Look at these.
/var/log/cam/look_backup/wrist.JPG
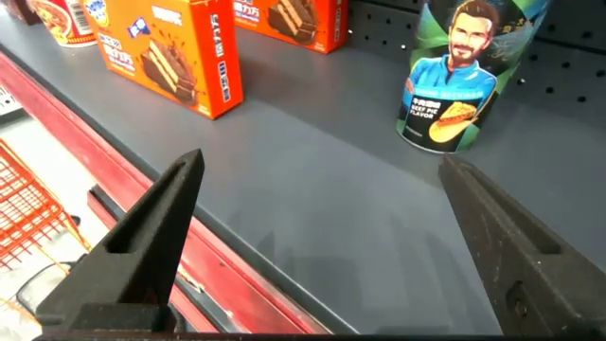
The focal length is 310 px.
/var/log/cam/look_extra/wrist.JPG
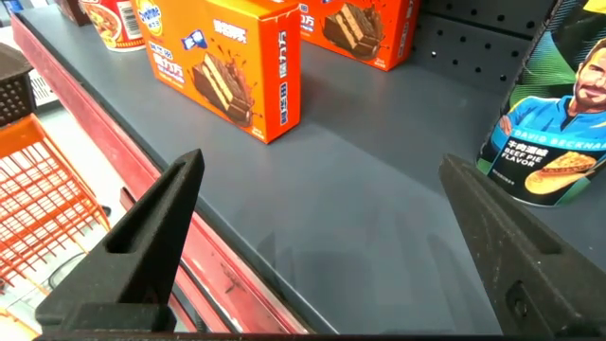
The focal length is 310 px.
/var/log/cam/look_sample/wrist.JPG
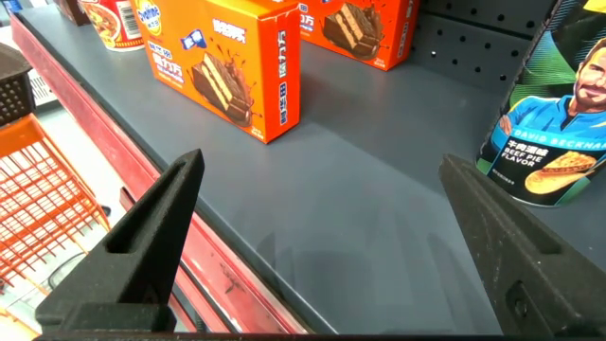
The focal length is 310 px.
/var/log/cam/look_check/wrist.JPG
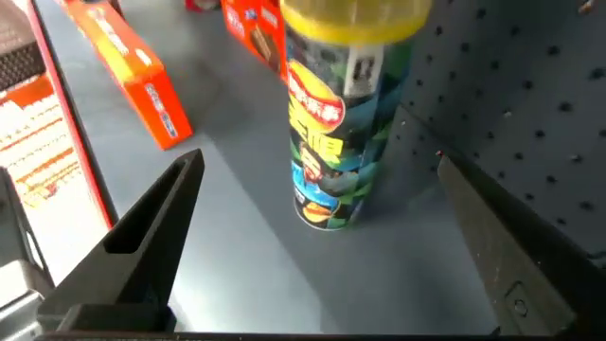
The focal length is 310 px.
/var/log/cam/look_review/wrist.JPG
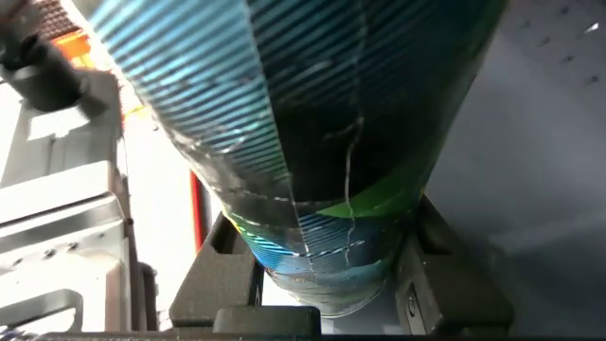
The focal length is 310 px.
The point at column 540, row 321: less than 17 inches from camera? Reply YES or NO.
YES.
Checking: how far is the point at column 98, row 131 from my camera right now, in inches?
17.3 inches.
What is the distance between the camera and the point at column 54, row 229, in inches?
The point at column 54, row 229 sits about 14.1 inches away.
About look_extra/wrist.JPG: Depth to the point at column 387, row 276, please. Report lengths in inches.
7.7 inches.
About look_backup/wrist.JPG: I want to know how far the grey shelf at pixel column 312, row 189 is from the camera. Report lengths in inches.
Approximately 9.7 inches.
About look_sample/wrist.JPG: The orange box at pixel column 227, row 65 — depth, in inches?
Maybe 10.0 inches.
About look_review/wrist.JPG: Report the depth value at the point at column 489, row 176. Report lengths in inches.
8.9 inches.
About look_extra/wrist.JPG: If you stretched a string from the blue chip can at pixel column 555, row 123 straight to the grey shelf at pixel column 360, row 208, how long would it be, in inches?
Straight line: 5.2 inches.
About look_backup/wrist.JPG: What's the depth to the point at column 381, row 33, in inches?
Depth: 15.4 inches.
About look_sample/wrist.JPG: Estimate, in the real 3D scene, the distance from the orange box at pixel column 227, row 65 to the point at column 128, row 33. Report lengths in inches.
~8.6 inches
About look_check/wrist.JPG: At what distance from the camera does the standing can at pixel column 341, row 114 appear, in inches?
The camera is 6.6 inches from the standing can at pixel column 341, row 114.
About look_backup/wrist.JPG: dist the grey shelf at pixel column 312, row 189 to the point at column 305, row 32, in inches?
I get 9.9 inches.
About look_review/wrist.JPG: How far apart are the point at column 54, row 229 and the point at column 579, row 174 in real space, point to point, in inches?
Somewhere around 20.0 inches.
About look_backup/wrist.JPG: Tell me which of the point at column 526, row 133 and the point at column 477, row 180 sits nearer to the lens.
The point at column 477, row 180, I think.
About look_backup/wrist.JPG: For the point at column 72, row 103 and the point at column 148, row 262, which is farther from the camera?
It would be the point at column 72, row 103.
